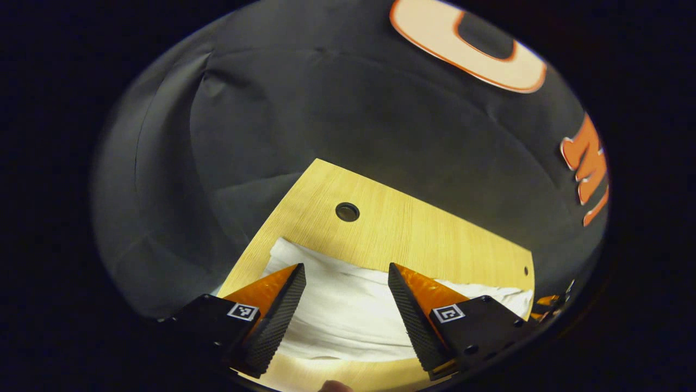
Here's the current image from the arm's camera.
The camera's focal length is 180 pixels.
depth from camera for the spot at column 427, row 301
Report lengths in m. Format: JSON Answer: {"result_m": 0.081}
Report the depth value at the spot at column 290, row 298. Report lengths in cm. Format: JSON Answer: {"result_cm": 9.9}
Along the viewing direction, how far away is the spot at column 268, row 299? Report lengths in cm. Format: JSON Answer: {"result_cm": 8.3}
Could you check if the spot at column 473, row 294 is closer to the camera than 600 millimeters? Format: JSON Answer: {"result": true}
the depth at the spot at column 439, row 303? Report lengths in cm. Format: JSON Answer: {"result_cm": 7.6}
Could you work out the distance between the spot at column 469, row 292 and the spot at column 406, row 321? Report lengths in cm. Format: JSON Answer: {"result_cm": 36.9}
